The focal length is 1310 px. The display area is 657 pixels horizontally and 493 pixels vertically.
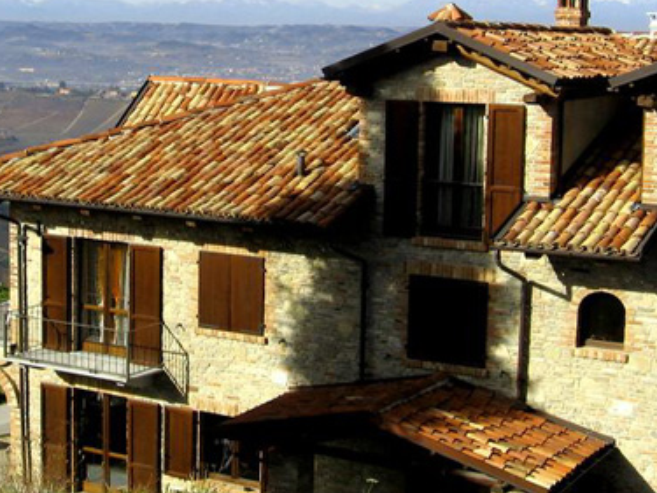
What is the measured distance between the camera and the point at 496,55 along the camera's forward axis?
1771cm

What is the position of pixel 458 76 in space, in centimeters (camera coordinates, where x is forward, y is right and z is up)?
(1839, 179, 236)

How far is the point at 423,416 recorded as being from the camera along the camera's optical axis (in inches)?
677

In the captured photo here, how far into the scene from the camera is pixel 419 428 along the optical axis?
55.0 ft

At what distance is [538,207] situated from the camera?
18.1 metres

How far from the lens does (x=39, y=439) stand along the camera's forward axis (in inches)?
893

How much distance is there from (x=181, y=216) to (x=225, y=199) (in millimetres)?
717

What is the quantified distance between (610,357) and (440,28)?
4.96m

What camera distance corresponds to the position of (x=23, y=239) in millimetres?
22030

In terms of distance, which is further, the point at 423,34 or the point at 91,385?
the point at 91,385

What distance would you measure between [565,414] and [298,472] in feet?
12.2

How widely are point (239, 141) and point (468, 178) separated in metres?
4.76

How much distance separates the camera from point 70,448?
22443 mm

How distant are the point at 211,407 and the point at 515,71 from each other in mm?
7343

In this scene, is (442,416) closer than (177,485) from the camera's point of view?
Yes

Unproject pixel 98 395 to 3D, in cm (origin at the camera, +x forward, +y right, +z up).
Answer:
(2233, -394, -256)

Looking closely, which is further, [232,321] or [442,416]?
[232,321]

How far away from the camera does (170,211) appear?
19.7 meters

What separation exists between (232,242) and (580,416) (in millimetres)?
5798

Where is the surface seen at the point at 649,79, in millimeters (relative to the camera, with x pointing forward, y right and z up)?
(17058, 4052, 2120)

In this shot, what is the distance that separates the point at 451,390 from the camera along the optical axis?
728 inches
